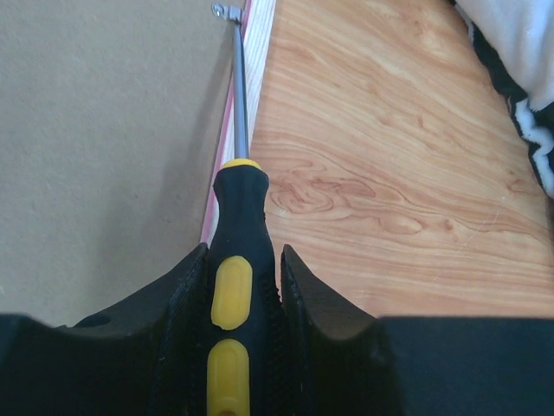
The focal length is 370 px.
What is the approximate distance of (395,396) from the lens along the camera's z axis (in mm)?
33

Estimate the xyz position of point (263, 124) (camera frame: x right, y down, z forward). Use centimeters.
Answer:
(-0.8, -4.9, 21.7)

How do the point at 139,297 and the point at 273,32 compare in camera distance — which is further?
the point at 273,32

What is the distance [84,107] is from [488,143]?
323 mm

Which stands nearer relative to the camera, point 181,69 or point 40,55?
point 40,55

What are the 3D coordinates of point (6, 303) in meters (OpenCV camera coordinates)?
(-0.105, 0.037, 0.139)

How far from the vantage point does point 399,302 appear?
0.862ft

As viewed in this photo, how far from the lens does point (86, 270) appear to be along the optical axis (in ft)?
0.508

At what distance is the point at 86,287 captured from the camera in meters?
0.154

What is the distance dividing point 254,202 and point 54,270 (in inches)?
3.53

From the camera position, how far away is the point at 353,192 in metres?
0.249

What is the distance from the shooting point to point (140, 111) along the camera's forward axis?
17.1cm

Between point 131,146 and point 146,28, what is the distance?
0.194ft

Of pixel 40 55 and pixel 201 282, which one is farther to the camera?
pixel 40 55

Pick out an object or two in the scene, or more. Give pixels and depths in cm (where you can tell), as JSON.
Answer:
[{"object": "metal clip", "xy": [226, 11]}, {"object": "screwdriver", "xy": [241, 217], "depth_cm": 12.8}]

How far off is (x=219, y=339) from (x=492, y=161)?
1.058ft

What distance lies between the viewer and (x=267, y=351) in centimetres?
9.8

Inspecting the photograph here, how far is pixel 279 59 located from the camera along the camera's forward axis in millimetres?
226
